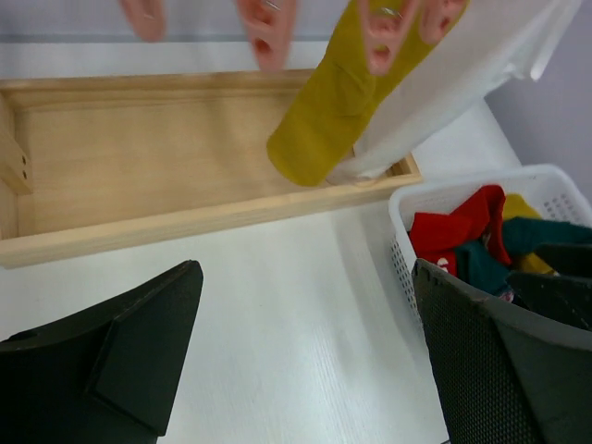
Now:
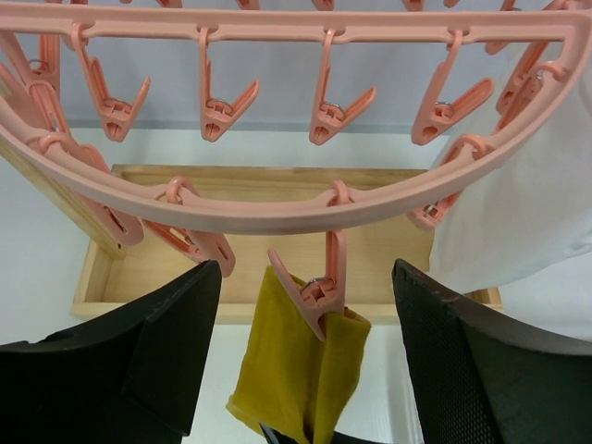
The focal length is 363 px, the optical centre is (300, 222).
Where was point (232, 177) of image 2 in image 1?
[146, 88]
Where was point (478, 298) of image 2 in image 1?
[398, 170]
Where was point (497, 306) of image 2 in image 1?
[416, 175]
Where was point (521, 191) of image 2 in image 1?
[440, 52]
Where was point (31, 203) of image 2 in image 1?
out of view
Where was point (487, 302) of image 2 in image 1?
[408, 173]
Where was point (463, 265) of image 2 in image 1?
[397, 130]
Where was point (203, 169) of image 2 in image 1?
[110, 80]
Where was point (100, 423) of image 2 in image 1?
on the gripper
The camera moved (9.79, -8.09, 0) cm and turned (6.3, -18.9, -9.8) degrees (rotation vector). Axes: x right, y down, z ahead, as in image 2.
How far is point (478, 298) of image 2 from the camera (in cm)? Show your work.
Match in image 1: (398, 170)
Lens distortion: small
Without the rotation = (398, 170) rotated by (-6.3, 18.9, 9.8) degrees = (549, 237)
Disparity in x = 549 - 478 = 71 px
Pixels from centre = 549 - 300 = 249 px
Depth = (focal length * move right - pixels from centre * move ahead) / disparity = (363 * 9.79 - 249 * 0) / 71 = (3553.77 - 0) / 71 = 3553.77 / 71 = 50.1 cm
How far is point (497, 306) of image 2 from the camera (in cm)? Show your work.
Match in image 1: (416, 175)
Lens distortion: small
Without the rotation = (416, 175) rotated by (-6.3, 18.9, 9.8) degrees = (572, 246)
Disparity in x = 572 - 497 = 75 px
Pixels from centre = 572 - 300 = 272 px
Depth = (focal length * move right - pixels from centre * move ahead) / disparity = (363 * 9.79 - 272 * 0) / 75 = (3553.77 - 0) / 75 = 3553.77 / 75 = 47.4 cm
